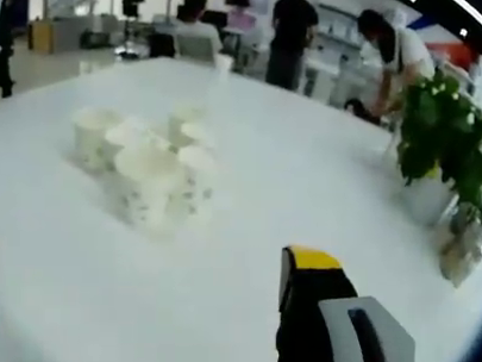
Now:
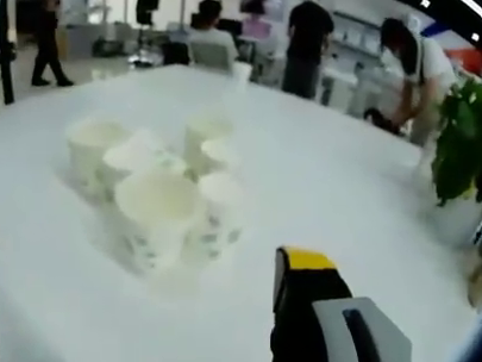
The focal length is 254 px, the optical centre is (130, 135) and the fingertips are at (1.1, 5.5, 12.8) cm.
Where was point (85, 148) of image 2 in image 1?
[87, 130]
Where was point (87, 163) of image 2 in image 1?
[89, 143]
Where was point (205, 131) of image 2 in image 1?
[185, 116]
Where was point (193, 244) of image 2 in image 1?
[175, 202]
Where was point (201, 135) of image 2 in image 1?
[181, 118]
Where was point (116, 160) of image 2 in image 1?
[114, 137]
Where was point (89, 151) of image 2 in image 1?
[91, 133]
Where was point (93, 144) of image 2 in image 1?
[94, 127]
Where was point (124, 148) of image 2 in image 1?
[118, 129]
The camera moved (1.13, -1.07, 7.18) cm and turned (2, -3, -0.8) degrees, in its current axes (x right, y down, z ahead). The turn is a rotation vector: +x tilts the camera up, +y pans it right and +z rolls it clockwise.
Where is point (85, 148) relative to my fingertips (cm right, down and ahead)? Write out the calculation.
Match in image 1: (87, 130)
Lens distortion: small
Without the rotation = (87, 130) rotated by (-2, 3, 0.8) degrees = (101, 138)
Shift in x = 101 - 85 = 16 px
Pixels from centre = 101 - 130 = -29 px
Depth = (focal length * move right - pixels from centre * move ahead) / shift = (254 * 1.13 - (-29) * 7.18) / 16 = (287.02 - (-208.22)) / 16 = 495.24 / 16 = 31.0 cm
Right of the camera ≈ -5.6 cm
Down from the camera ≈ 1.5 cm
Offset = (right, down, depth) - fingertips = (-5.6, 1.5, 31.0) - (1.1, 5.5, 12.8) = (-6.7, -4.0, 18.2) cm
Between the fingers? no
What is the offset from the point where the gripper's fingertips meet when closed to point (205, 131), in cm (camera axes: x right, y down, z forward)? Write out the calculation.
Match in image 1: (185, 116)
Lens distortion: small
Without the rotation = (185, 116) rotated by (-2, 3, 0.8) degrees = (199, 126)
Shift in x = 199 - 205 = -6 px, too small to triangulate
Depth ≈ 32.8 cm
Right of the camera ≈ 10.0 cm
Down from the camera ≈ -0.6 cm
Offset = (right, down, depth) - fingertips = (10.0, -0.6, 32.8) - (1.1, 5.5, 12.8) = (8.9, -6.1, 20.0) cm
Between the fingers? no
